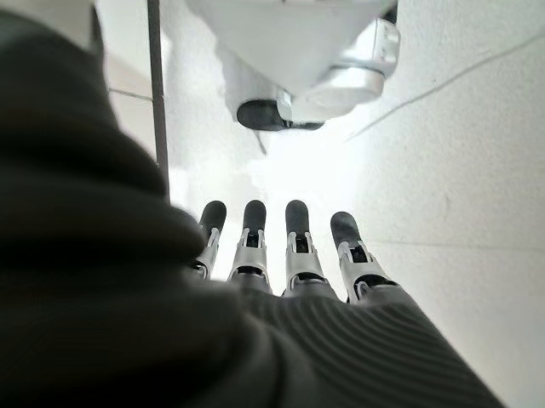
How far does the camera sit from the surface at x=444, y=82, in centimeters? 48.0
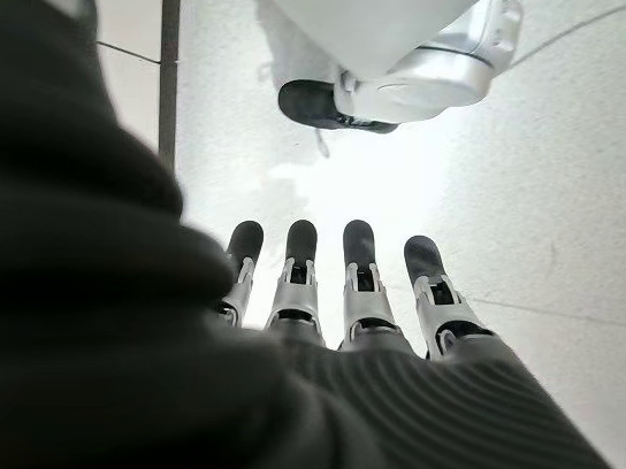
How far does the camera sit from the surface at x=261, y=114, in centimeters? 46.7
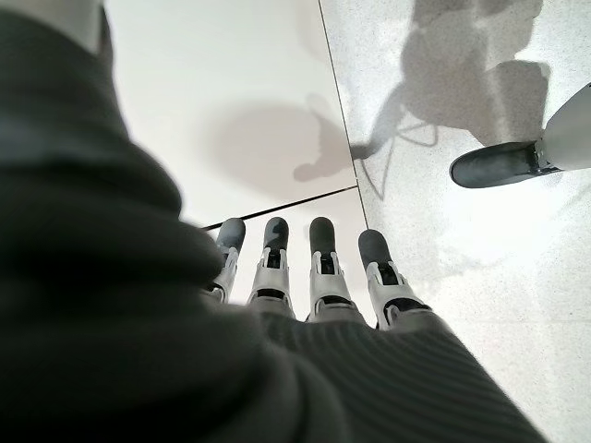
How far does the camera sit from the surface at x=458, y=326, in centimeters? 46.5
